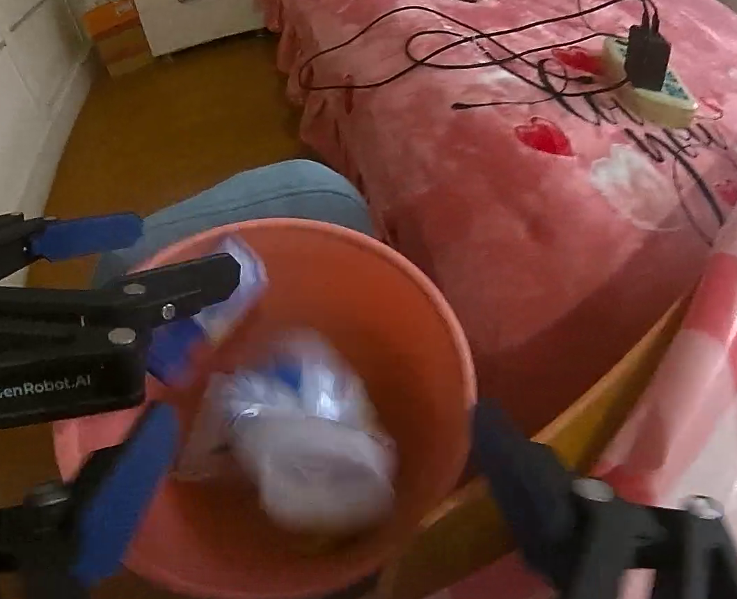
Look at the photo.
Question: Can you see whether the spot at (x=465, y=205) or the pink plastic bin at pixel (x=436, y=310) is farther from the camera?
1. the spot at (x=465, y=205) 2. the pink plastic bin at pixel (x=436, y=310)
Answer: 1

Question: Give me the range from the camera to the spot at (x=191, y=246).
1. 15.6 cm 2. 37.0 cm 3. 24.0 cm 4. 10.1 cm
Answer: 3

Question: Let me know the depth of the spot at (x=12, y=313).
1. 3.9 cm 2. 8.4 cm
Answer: 2

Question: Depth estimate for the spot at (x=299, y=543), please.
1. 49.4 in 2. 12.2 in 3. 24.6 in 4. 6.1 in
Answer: 2

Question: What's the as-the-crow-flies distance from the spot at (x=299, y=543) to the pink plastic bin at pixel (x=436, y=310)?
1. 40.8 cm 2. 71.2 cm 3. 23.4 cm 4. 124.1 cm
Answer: 3

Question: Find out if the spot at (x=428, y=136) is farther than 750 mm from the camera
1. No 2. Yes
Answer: 1

